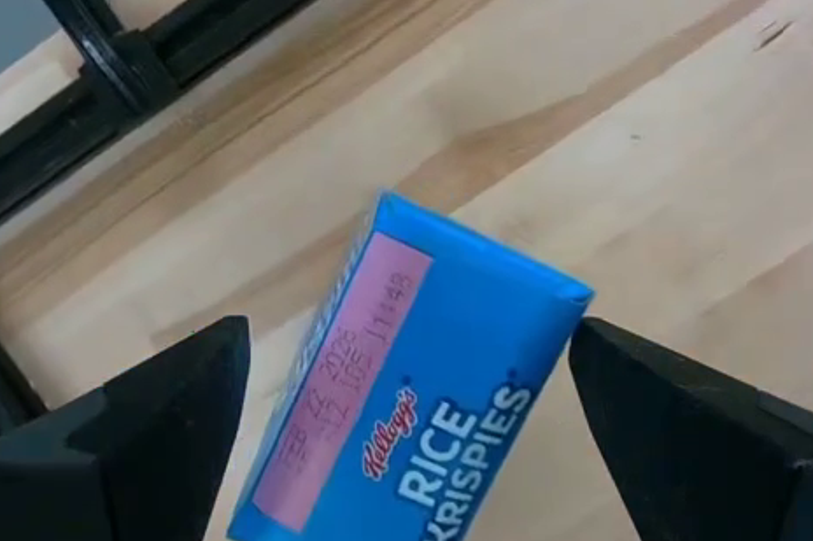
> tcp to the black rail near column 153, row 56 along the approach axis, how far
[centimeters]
about 10.0 centimeters
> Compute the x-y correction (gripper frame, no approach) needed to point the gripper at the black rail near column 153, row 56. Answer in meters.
left: 0.081 meters, up: 0.050 meters
